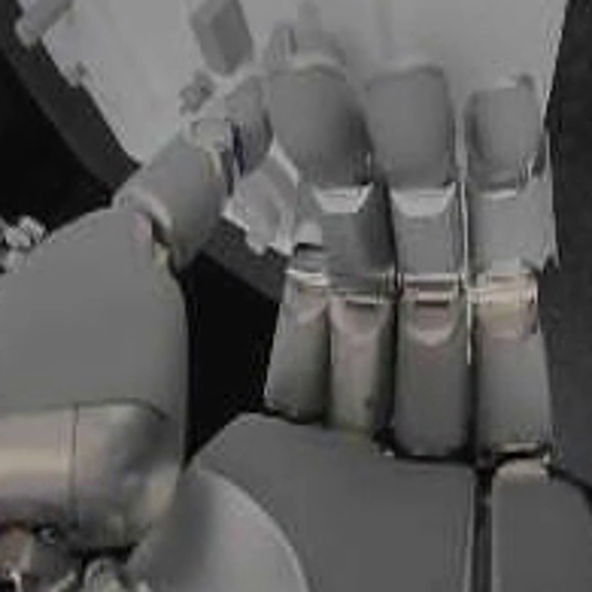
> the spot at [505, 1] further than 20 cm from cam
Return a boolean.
False
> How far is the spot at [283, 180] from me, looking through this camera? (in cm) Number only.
22.3
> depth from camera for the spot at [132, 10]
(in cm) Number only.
19.0
